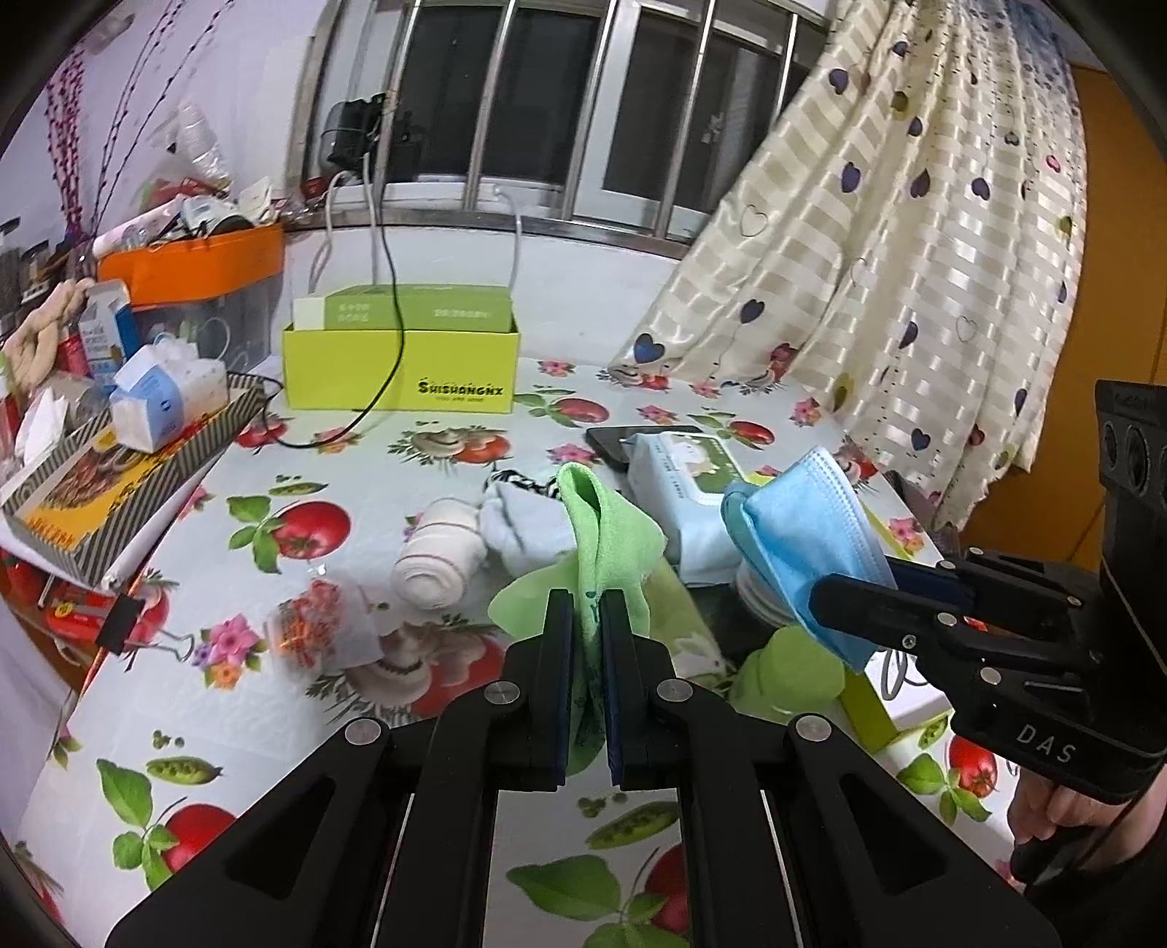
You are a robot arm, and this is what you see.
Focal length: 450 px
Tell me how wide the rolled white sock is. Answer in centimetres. 4.6
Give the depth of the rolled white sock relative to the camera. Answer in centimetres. 24.5
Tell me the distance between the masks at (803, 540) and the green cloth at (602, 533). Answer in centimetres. 6.6
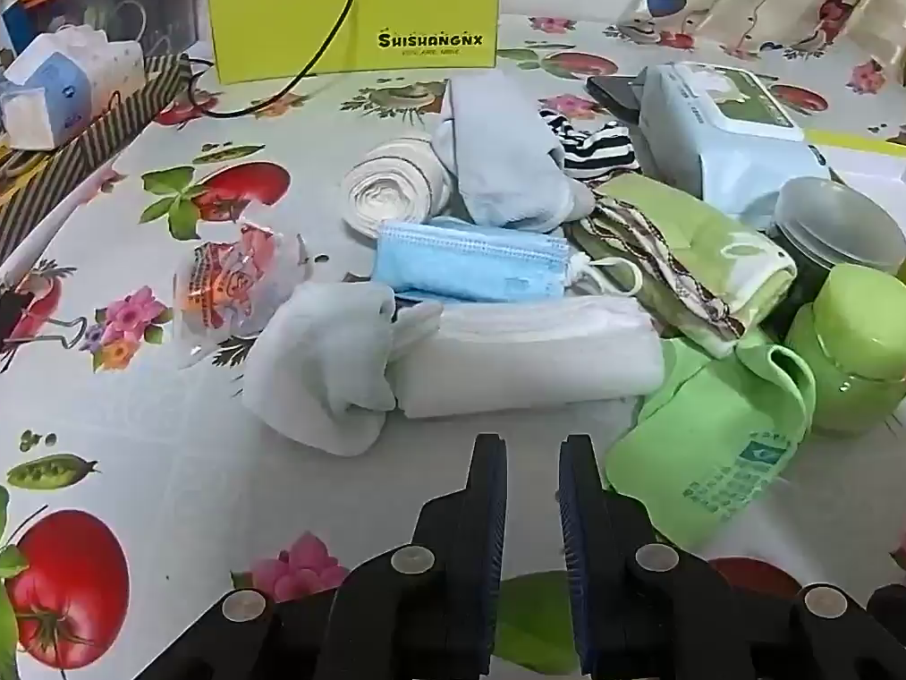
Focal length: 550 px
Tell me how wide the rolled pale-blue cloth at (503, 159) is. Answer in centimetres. 4.9
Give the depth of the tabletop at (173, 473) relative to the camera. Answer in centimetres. 17.4
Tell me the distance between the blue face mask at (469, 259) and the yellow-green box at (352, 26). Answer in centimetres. 32.9
